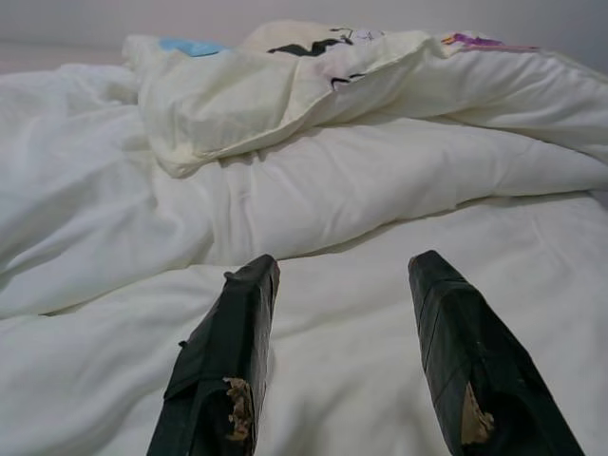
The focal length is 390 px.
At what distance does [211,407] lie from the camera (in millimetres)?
62

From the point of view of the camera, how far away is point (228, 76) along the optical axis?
1.107 feet

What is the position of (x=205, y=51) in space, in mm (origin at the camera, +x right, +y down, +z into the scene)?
(-95, -163, 365)

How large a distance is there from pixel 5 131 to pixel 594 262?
469 millimetres

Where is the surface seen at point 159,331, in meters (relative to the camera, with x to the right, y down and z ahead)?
(-0.079, 0.058, 0.206)

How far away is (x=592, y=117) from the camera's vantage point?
367mm

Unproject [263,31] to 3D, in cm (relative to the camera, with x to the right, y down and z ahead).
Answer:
(-9.0, -40.5, 81.4)

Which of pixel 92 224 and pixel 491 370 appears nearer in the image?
pixel 491 370

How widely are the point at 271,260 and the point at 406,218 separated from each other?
0.765 feet

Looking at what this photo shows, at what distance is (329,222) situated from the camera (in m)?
0.277

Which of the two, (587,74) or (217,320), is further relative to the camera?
(587,74)

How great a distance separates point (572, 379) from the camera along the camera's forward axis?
211 millimetres

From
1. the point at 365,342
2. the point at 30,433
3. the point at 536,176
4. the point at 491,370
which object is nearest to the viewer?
the point at 491,370

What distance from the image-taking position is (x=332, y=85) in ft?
1.115

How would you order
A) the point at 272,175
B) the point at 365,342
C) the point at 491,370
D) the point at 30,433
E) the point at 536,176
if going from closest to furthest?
the point at 491,370
the point at 30,433
the point at 365,342
the point at 272,175
the point at 536,176

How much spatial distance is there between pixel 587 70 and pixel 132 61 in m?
0.442

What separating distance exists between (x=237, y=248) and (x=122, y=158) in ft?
0.388

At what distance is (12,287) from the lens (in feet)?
0.698

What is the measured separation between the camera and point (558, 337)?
233 mm

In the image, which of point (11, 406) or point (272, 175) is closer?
point (11, 406)

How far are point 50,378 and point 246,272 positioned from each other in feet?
0.506

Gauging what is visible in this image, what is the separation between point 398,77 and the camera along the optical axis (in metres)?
0.357

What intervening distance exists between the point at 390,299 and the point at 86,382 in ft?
0.571
